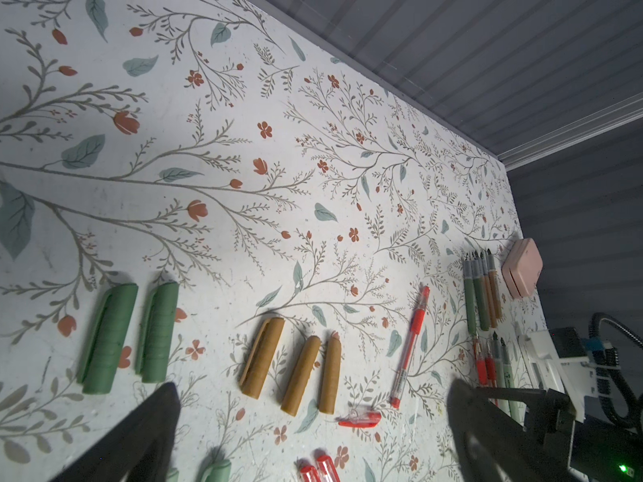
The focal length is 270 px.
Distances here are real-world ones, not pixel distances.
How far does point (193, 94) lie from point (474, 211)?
516 mm

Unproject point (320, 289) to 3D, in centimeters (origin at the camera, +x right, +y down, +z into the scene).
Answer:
(-0.1, 4.4, 26.5)

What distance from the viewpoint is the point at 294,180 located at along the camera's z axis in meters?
0.28

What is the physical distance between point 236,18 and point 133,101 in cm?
15.1

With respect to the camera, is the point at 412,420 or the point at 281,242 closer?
the point at 281,242

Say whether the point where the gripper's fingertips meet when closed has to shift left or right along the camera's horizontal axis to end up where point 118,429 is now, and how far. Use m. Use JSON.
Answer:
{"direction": "left", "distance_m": 0.050}

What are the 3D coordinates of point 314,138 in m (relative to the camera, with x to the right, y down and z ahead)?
(-0.009, -0.109, 0.306)

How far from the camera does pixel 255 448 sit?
195mm

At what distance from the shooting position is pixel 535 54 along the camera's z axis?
0.46m

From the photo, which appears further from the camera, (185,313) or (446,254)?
(446,254)

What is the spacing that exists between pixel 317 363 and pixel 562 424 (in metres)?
0.26

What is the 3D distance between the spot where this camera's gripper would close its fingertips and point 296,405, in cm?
13.0

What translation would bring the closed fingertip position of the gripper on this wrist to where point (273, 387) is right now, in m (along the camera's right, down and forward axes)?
(-0.035, 0.059, 0.118)

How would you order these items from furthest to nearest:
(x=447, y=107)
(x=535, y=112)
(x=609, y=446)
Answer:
(x=535, y=112) → (x=447, y=107) → (x=609, y=446)

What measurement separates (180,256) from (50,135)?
10.2 cm

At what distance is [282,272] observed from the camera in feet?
0.80

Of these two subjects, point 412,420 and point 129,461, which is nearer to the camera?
point 129,461

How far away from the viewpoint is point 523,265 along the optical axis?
554 mm

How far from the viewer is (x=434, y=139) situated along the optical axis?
50.5 centimetres

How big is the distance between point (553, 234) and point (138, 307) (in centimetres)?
86.9

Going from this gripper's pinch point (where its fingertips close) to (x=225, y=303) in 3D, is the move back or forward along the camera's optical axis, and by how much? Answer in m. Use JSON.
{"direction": "forward", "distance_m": 0.109}

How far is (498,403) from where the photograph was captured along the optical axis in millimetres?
422

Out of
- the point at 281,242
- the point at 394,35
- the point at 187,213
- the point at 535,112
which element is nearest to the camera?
the point at 187,213

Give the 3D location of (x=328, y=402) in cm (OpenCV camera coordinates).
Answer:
(0.6, 12.8, 23.0)

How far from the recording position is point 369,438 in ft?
0.86

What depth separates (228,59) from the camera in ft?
0.84

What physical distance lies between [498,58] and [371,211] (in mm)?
365
